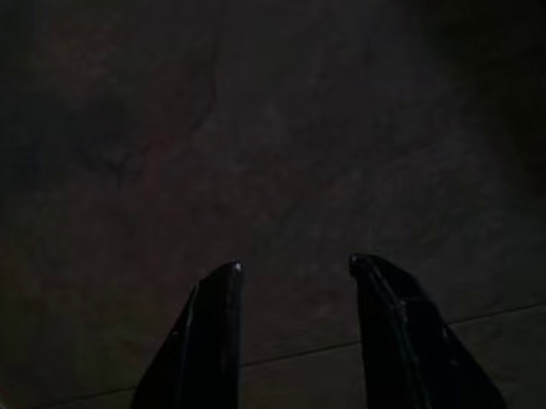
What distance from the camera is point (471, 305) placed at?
0.908ft

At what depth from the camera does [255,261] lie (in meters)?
0.311

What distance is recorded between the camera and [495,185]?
0.801 feet

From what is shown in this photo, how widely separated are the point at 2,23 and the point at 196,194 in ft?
0.441

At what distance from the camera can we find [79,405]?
1.434ft

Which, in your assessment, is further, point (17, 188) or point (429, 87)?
point (17, 188)

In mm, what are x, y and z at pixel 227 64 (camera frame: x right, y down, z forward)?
(-21, -64, 264)

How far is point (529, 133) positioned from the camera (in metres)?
0.228

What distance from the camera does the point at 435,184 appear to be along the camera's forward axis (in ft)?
0.836

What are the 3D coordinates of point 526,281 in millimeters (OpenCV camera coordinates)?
(112, 34, 259)

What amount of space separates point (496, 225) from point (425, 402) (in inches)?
7.74

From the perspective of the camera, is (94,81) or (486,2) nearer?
(486,2)

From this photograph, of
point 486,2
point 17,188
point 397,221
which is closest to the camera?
point 486,2

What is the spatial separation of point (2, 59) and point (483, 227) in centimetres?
25.9

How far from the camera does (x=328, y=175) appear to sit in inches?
10.75

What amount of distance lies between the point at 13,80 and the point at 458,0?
230 millimetres

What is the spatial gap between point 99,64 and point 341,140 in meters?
0.128

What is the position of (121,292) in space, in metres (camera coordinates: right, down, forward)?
(-0.094, 0.055, 0.358)

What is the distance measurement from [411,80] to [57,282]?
0.861ft

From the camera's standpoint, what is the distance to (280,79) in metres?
0.258

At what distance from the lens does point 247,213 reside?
0.299m

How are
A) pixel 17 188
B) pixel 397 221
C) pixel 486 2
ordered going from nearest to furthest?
1. pixel 486 2
2. pixel 397 221
3. pixel 17 188
